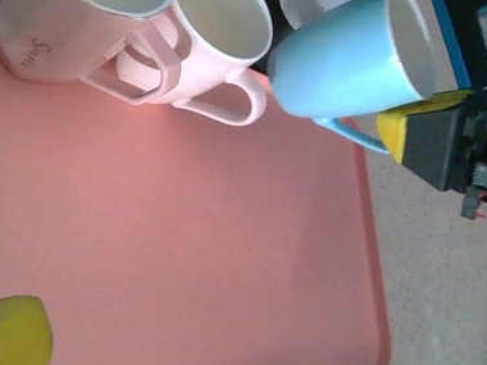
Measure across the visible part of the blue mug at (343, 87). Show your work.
Actual size ≈ 10.8 cm
Opposite edges: (293, 113), (429, 45)
Size in the image = √((429 − 293)² + (113 − 45)²) = 152 px
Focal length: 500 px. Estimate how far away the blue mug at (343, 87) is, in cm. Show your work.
Distance from the camera = focal length × actual size / size in the image = 500 × 10.8 / 152 = 35.5 cm
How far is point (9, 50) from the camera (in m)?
0.29
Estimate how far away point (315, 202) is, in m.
0.47
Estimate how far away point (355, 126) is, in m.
0.55
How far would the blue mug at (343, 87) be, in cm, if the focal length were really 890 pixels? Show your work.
Distance from the camera = focal length × actual size / size in the image = 890 × 10.8 / 152 = 63.2 cm
